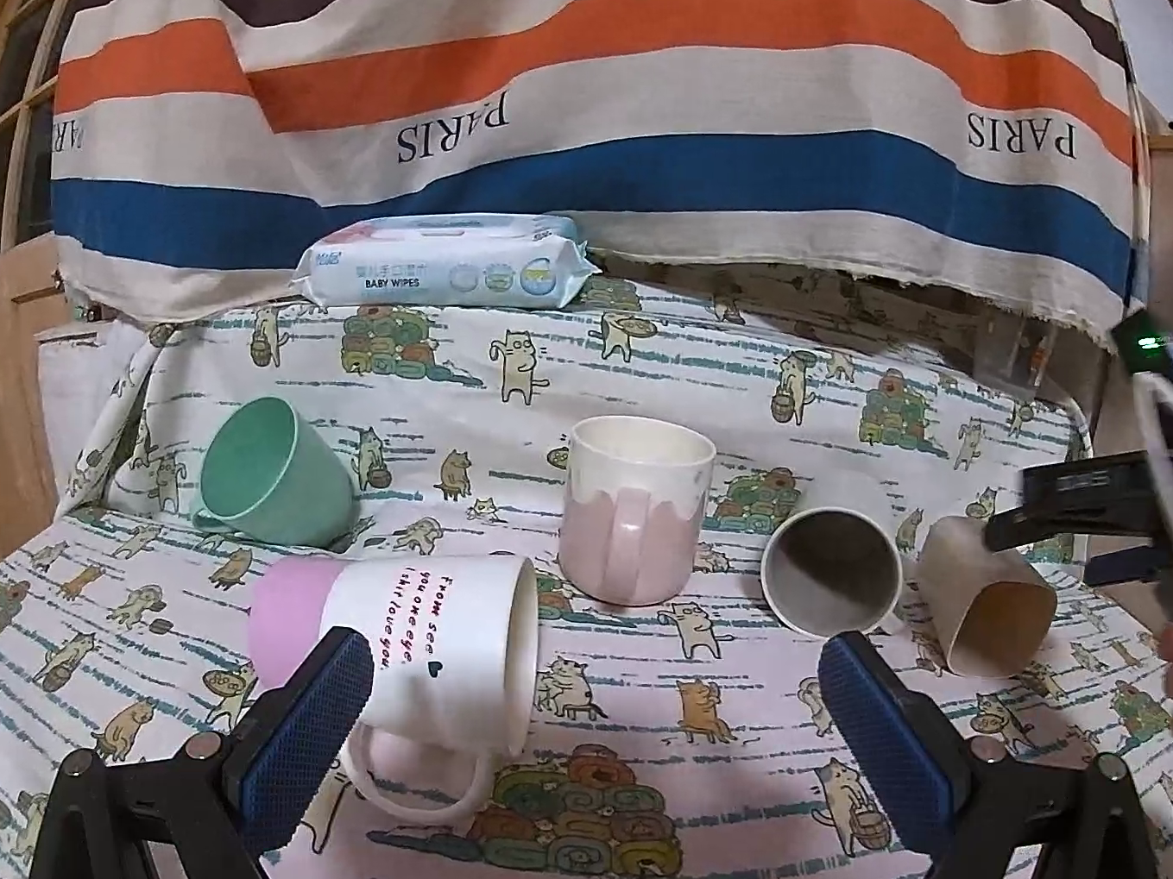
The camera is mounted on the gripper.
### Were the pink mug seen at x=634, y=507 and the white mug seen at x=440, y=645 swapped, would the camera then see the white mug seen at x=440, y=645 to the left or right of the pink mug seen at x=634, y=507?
right

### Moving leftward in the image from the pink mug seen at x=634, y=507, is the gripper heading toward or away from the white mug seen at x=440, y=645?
toward

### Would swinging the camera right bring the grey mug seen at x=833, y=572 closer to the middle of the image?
yes

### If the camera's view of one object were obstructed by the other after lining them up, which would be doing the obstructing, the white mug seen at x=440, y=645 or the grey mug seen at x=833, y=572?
the white mug

